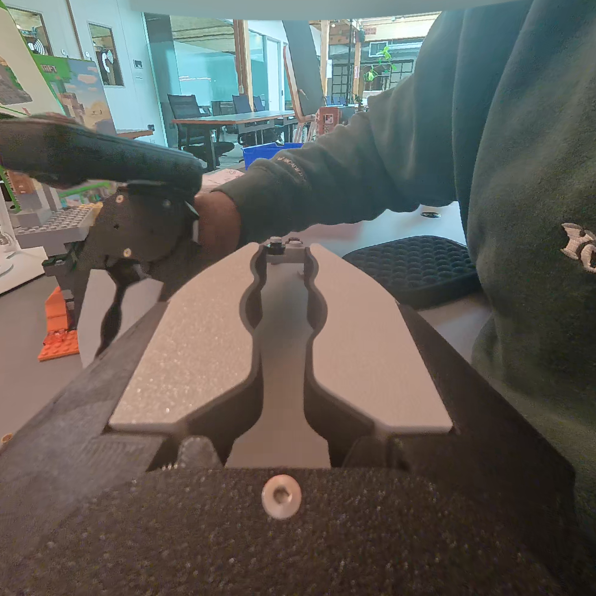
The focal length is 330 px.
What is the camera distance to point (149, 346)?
0.260 feet

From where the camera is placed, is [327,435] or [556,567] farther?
[327,435]

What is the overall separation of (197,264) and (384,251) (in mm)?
267

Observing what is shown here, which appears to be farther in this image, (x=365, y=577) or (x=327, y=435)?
(x=327, y=435)

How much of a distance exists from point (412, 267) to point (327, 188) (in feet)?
0.435

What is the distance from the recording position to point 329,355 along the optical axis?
3.13 inches

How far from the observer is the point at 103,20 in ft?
14.816

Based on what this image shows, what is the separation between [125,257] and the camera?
214mm

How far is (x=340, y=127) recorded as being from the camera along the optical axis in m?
0.364

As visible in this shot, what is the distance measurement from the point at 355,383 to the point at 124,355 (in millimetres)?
54

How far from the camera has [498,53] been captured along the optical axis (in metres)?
0.221

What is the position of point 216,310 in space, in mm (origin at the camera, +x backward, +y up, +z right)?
(-91, -3, -23)

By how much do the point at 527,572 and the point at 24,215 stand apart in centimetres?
36.5

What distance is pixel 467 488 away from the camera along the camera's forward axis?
5.8 cm

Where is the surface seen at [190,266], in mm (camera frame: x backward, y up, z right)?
(-211, 21, -72)

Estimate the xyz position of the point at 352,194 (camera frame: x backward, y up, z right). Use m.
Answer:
(-0.358, 0.116, 0.059)

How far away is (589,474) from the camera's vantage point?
0.157m

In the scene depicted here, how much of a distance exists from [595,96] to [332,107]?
1045 millimetres

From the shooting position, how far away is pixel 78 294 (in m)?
0.224

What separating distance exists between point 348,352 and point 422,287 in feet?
0.923
